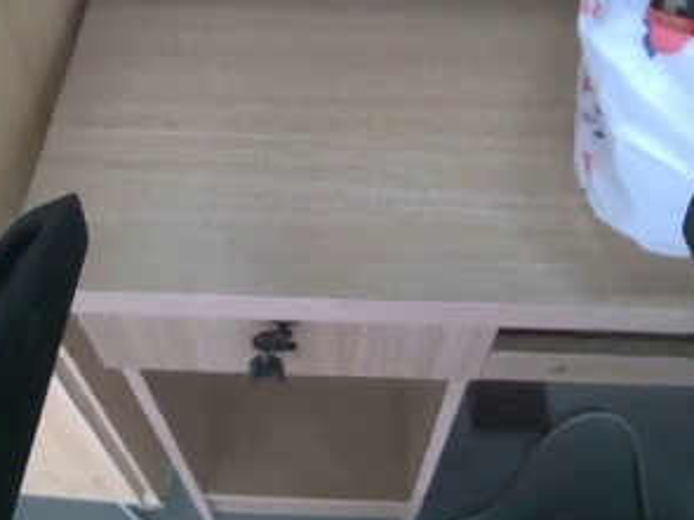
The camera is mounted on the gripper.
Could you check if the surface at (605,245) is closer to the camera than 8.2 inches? nope
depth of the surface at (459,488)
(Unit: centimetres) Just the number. 114.3
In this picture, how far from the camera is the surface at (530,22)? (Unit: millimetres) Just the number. 633
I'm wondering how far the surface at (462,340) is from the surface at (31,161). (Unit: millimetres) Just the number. 342
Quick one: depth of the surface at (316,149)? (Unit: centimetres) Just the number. 54.9
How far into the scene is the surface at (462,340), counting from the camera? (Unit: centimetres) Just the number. 55.9
